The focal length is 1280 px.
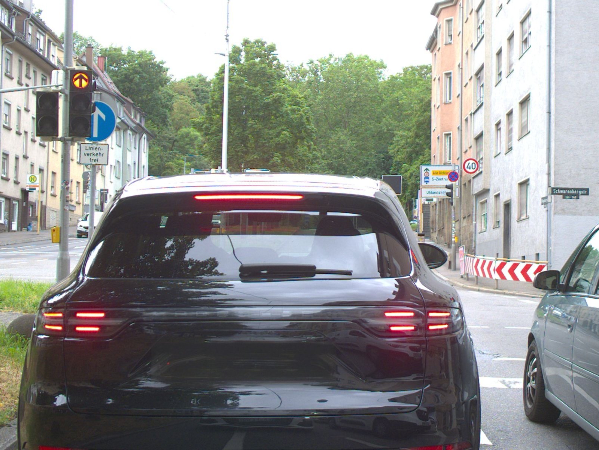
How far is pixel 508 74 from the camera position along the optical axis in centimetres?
4891

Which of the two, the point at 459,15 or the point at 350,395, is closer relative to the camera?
the point at 350,395

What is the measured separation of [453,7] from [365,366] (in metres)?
61.9

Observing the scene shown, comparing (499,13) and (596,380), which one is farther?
(499,13)

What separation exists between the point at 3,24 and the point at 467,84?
987 inches

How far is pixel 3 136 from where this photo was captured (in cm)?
7140

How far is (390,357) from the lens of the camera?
5.05m

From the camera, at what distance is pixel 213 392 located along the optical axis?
4912mm

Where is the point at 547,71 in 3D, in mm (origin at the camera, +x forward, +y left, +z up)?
(39480, -7659, 4684)

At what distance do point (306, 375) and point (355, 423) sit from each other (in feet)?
0.84

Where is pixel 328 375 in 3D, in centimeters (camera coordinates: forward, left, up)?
(488, -11, -57)

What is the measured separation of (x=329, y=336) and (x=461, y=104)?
60323 millimetres

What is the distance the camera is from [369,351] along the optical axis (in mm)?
4989

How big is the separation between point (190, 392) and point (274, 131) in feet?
186

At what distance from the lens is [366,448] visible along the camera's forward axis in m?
4.89

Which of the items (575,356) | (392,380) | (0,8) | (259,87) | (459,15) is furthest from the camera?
(0,8)

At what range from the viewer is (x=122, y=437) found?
499 centimetres

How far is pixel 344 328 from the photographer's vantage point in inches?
195

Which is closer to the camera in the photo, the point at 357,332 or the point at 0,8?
the point at 357,332

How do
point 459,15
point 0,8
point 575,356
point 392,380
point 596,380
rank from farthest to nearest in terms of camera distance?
point 0,8
point 459,15
point 575,356
point 596,380
point 392,380

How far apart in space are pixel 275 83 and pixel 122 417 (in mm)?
57150

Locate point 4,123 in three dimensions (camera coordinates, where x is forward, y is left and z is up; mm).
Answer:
(69315, 15920, 5405)

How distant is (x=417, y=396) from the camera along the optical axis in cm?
493
